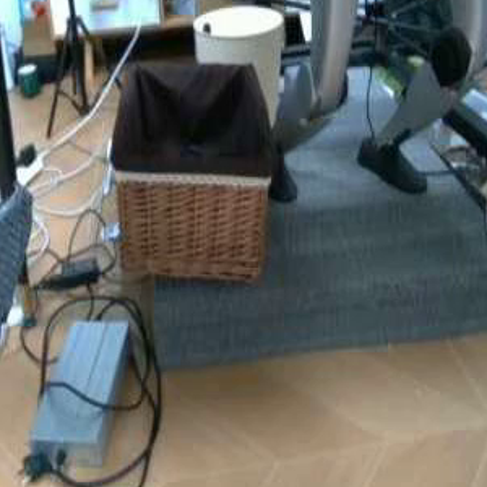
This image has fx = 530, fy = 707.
In the real world, how long is the wicker basket in millimeters?
Answer: Approx. 293 millimetres.
Measure the wicker basket seen at <190, 224> to the grey power brick seen at <70, 424>, straight line. Answer in millimeters.
Answer: Approx. 361 millimetres.
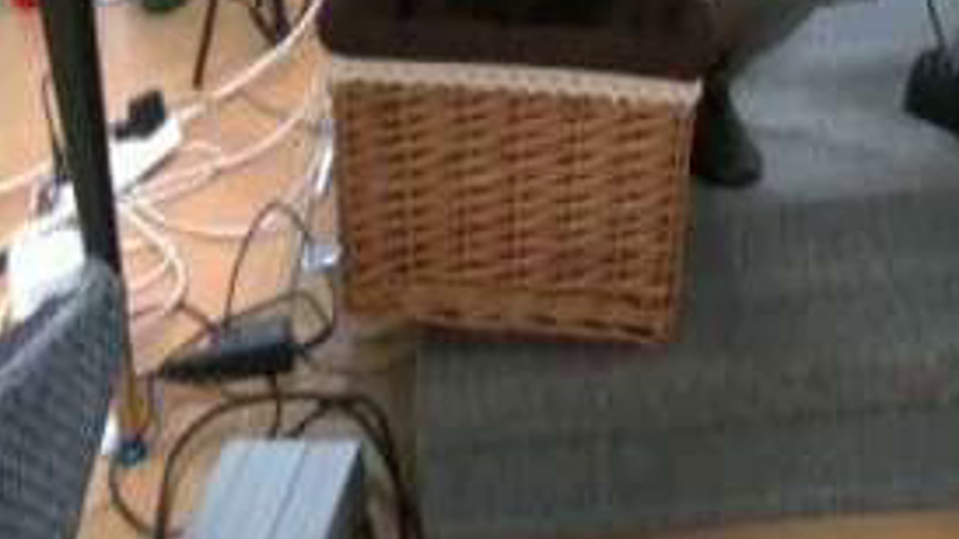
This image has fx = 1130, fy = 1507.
Measure the grey power brick seen at <278, 512> to the wicker basket seen at <512, 197>, straight line. Answer in millimeters.
Answer: Approx. 288 millimetres.
